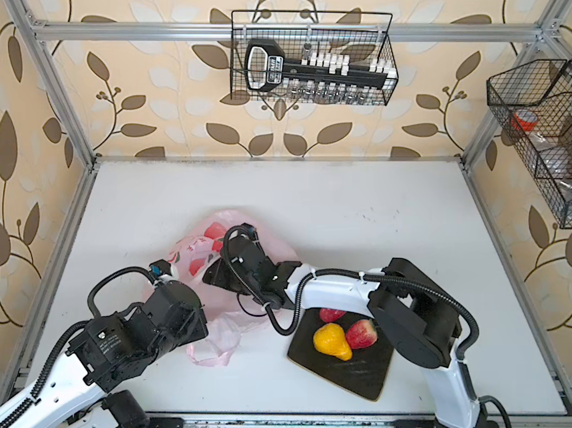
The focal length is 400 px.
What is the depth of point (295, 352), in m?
0.845
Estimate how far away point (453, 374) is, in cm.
56.6
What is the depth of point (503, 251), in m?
1.077
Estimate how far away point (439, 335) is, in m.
0.519
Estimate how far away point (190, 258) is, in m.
0.836
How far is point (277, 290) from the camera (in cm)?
68.5
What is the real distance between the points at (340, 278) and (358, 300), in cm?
5.8
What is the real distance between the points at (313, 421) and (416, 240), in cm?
52.6
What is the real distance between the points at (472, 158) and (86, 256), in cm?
115.6
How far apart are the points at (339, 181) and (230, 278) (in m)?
0.549
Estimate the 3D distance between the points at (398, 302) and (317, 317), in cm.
39.5
